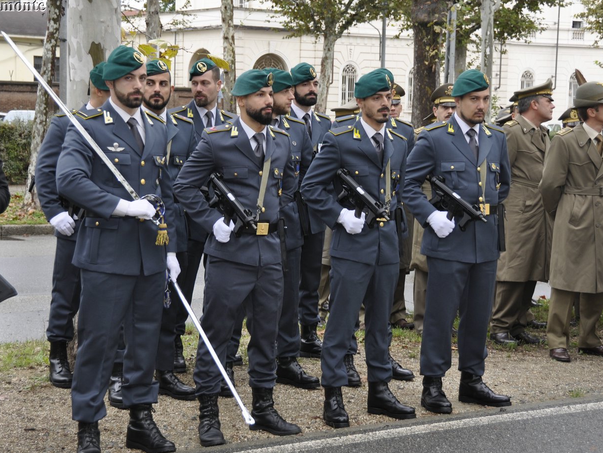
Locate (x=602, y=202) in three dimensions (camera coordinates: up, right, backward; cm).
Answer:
(21, 263, -740)

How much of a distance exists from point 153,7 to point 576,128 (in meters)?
20.0

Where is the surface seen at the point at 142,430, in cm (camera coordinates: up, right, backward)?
(-115, -90, -470)

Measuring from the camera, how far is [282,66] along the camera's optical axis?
152 ft

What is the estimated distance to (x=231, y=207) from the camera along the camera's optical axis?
5020mm

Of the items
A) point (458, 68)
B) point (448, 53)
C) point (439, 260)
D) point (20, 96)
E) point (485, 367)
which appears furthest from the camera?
point (20, 96)

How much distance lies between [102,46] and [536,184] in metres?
4.22

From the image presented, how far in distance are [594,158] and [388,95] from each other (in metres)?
2.63

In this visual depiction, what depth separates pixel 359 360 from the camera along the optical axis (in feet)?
22.7

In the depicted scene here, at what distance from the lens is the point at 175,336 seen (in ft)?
20.1

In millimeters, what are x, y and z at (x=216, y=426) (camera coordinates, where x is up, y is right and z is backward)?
(-1187, -504, -4941)

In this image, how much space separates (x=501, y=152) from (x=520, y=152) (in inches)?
76.6

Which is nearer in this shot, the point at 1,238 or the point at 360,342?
the point at 360,342

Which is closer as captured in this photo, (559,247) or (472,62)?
(559,247)

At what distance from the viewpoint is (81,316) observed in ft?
15.3

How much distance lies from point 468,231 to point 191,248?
209 centimetres

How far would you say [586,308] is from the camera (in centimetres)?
741

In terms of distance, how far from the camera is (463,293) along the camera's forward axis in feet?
19.3

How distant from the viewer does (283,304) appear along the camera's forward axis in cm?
615

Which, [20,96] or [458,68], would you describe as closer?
[458,68]

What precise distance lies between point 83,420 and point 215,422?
810 mm

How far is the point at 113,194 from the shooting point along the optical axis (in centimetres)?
472

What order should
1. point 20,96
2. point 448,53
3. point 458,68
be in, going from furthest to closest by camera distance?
point 20,96 > point 458,68 > point 448,53
